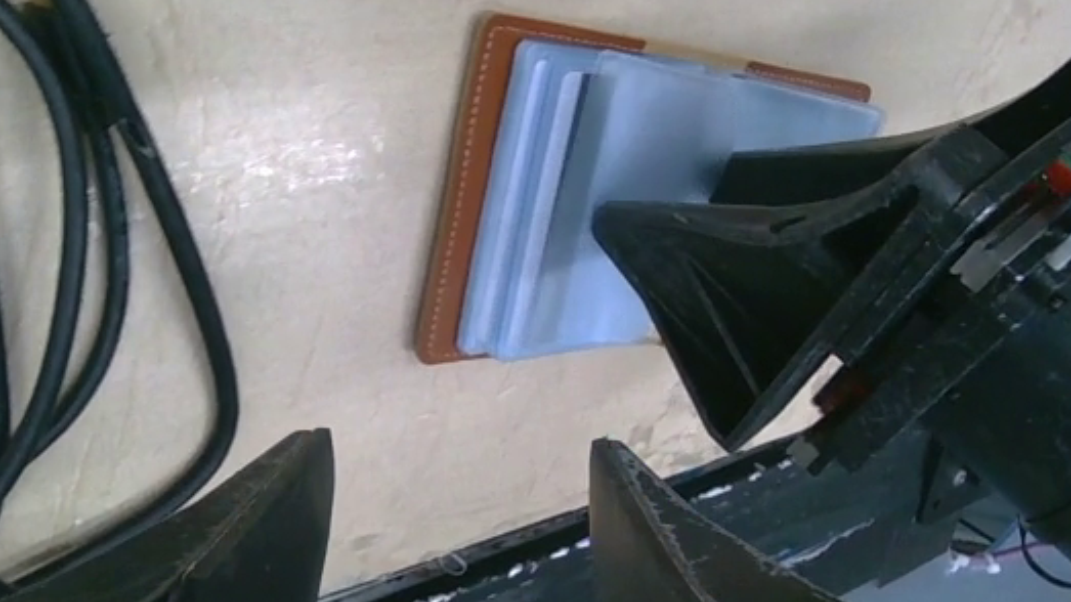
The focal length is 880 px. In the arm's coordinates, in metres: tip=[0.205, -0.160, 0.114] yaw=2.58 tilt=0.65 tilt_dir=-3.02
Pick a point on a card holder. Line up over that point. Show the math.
Card holder: pixel (545, 197)
Spot straight below the gripper: (263, 244)
Gap right in the picture ≈ 0.080 m
Gap up in the picture ≈ 0.004 m
Picture right, in the arm's axes = (cos(yaw), sin(yaw)) = (cos(2.58), sin(2.58)) = (-0.846, 0.533)
Picture up, in the arm's axes = (-sin(yaw), cos(yaw)) = (-0.533, -0.846)
Move = gap right · picture right + gap up · picture up = 0.080 · (-0.846, 0.533) + 0.004 · (-0.533, -0.846) = (-0.070, 0.039) m
Target = tip + move = (0.205, -0.160) + (-0.070, 0.039) = (0.135, -0.121) m
Length of the move = √((-0.070)² + 0.039²) = 0.080 m
Lined up before the move (within 0.02 m)? 0.080 ≥ 0.02, so no
